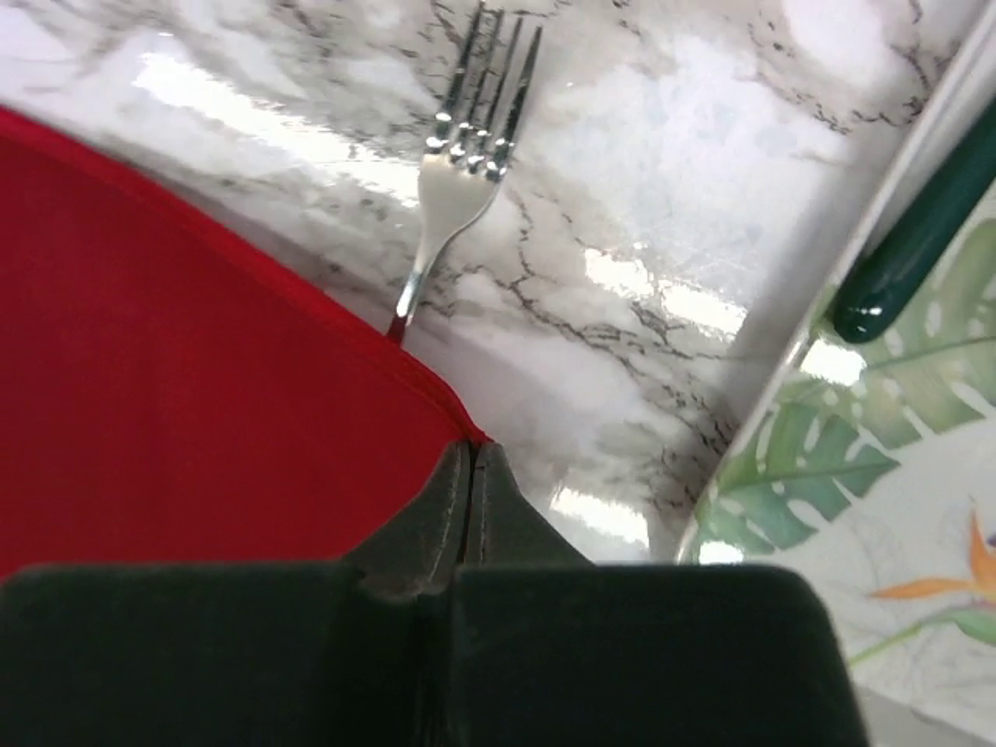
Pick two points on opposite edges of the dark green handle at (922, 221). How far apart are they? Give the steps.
Actual size ≈ 1.3 cm
Edge pixels: (908, 210), (948, 242)
Size in the image = √((948 - 908)² + (242 - 210)²) = 51 px
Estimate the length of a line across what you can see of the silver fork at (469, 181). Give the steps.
Actual size ≈ 2.2 cm
Edge pixels: (422, 165), (496, 191)
Size in the image = √((496 - 422)² + (191 - 165)²) = 78 px
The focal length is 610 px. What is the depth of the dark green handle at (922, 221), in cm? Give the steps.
Distance from the camera = focal length · actual size / size in the image = 610 · 1.3 / 51 = 15.5 cm
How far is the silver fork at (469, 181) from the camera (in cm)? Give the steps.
Distance from the camera = focal length · actual size / size in the image = 610 · 2.2 / 78 = 17.2 cm
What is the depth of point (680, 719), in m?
0.029
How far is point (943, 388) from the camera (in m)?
0.178
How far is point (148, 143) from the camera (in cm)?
17.8
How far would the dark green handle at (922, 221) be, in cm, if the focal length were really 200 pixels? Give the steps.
Distance from the camera = focal length · actual size / size in the image = 200 · 1.3 / 51 = 5.1 cm
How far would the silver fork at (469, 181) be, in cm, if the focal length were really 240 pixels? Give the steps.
Distance from the camera = focal length · actual size / size in the image = 240 · 2.2 / 78 = 6.8 cm
